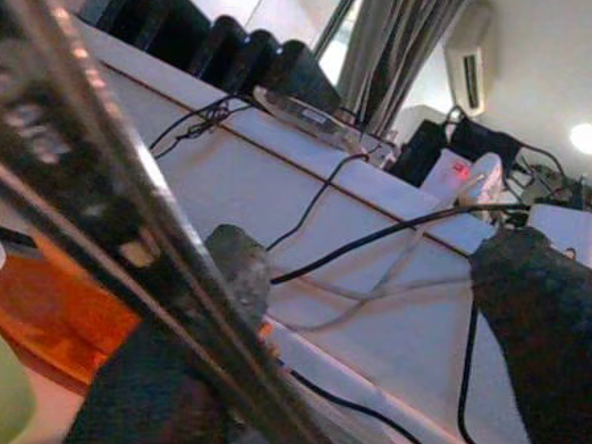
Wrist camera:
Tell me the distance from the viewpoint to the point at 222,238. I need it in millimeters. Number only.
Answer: 99
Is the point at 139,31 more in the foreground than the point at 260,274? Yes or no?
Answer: no
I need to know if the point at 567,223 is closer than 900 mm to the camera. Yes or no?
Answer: yes
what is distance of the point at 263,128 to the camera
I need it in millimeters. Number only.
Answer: 603
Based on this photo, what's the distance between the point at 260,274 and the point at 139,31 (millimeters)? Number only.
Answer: 823
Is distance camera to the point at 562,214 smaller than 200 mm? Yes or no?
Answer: no
